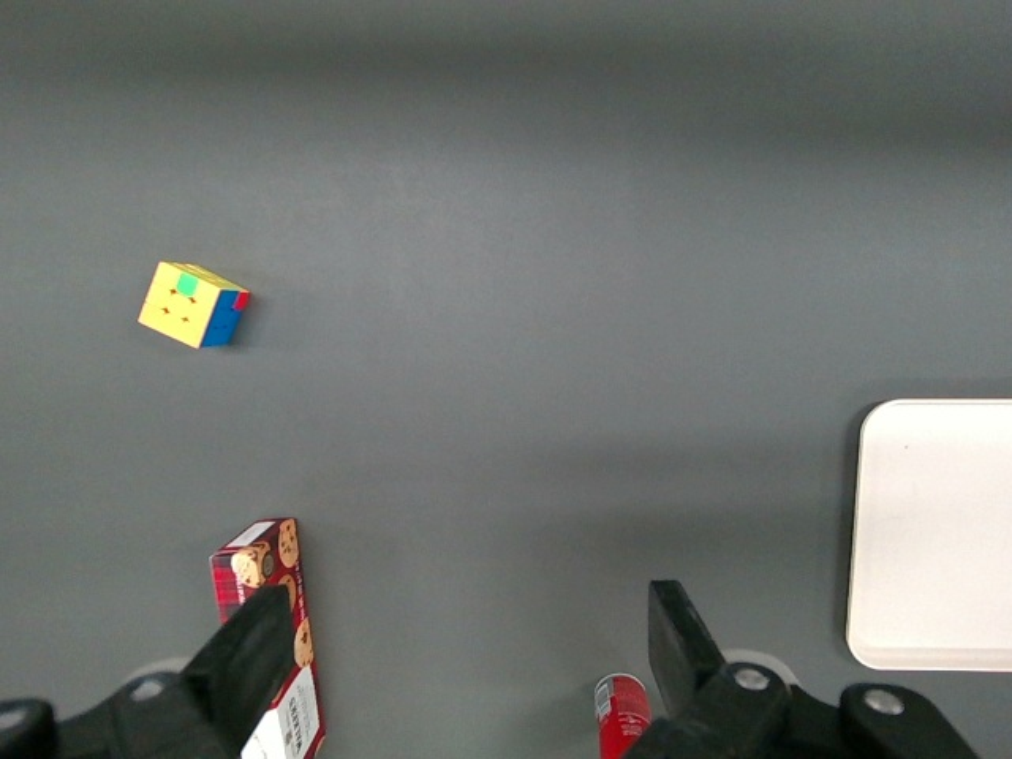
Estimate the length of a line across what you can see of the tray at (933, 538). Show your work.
Real size ≈ 26.8 cm
Opposite edges: (928, 399), (928, 671)
Apparent size = 671 − 399 = 272 px
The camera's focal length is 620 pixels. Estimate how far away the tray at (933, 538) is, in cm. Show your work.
Distance from the camera = focal length × real size ÷ apparent size = 620 × 26.8 ÷ 272 = 61.1 cm
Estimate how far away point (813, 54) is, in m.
0.535
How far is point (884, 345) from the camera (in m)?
0.563
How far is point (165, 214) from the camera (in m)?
0.568
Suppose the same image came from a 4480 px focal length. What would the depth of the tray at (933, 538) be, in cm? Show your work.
Distance from the camera = focal length × real size ÷ apparent size = 4480 × 26.8 ÷ 272 = 441.4 cm
